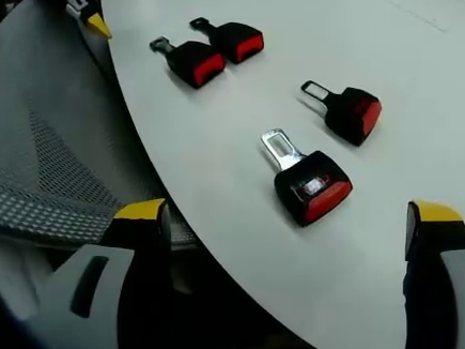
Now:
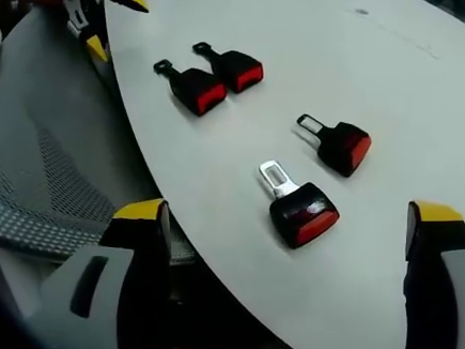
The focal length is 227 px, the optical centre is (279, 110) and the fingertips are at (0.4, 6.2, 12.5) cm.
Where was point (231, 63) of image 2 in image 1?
[230, 34]
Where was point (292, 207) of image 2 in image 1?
[299, 178]
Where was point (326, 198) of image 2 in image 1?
[337, 167]
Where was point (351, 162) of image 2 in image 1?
[362, 128]
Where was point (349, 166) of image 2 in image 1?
[360, 133]
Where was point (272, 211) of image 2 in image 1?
[277, 185]
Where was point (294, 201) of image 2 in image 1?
[302, 172]
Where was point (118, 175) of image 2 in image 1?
[113, 158]
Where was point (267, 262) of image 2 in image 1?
[274, 243]
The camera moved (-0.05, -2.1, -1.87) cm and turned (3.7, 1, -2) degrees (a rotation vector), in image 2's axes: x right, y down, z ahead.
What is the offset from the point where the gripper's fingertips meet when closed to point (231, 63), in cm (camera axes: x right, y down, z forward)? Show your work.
In image 1: (230, 34)
Lens distortion: too large to triangulate
Depth by eye ≈ 32.0 cm
Right of the camera ≈ -7.0 cm
Down from the camera ≈ -6.8 cm
From the fingertips = (right, down, depth) - fingertips = (-7.0, -6.8, 32.0) - (0.4, 6.2, 12.5) = (-7.4, -13.0, 19.5) cm
Would closing now pinch that exact spot? no
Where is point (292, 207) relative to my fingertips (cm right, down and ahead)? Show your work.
In image 1: (299, 178)
Lens distortion: too large to triangulate
Depth by eye ≈ 19.1 cm
Right of the camera ≈ 1.2 cm
Down from the camera ≈ 8.7 cm
From the fingertips = (right, down, depth) - fingertips = (1.2, 8.7, 19.1) - (0.4, 6.2, 12.5) = (0.8, 2.5, 6.6) cm
Would closing now pinch that exact spot? no
